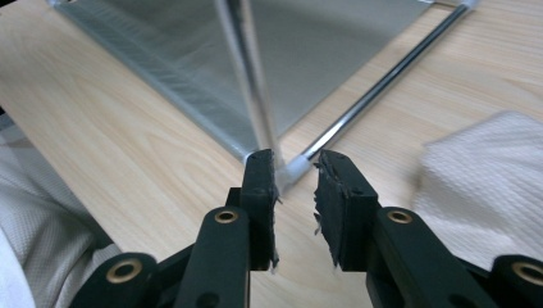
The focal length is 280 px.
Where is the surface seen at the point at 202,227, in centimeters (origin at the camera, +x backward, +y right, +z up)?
(-6.6, -1.6, -1.8)

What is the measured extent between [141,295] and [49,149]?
0.243 metres

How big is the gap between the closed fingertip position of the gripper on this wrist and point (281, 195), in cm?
6.4

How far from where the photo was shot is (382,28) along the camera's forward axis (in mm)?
265

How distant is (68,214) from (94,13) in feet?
0.921

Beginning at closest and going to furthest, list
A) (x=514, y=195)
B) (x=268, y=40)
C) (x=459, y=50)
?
(x=514, y=195) → (x=459, y=50) → (x=268, y=40)

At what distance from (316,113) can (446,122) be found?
0.089 meters

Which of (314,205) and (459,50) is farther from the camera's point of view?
(459,50)

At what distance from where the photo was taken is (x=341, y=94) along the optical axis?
219mm

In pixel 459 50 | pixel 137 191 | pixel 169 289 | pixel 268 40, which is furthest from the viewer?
pixel 268 40

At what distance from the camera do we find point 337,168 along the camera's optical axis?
88 millimetres

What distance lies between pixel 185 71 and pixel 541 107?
28.1 cm

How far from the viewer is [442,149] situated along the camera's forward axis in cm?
15.1

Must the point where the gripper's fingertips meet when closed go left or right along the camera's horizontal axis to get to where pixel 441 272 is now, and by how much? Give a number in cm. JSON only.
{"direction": "right", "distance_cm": 2.3}

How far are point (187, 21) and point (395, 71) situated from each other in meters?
0.242

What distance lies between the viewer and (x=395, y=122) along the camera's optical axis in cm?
19.6

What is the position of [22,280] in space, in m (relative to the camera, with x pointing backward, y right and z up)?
(-0.195, -0.175, -0.089)

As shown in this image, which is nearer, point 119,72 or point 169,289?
point 169,289

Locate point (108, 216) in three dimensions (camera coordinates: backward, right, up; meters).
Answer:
(-0.182, -0.107, -0.041)

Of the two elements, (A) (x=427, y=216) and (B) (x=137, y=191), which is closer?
(A) (x=427, y=216)

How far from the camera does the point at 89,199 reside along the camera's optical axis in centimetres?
19.3

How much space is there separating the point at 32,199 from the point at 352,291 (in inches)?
11.94

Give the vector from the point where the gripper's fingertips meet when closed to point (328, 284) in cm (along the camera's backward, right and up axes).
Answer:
(-2.8, 2.0, -6.0)

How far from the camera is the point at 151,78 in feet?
0.876

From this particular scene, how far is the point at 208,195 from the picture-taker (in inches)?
7.12

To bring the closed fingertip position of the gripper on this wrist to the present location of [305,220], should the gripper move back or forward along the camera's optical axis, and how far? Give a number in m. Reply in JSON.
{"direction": "forward", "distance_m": 0.050}

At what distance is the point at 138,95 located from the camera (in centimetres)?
25.6
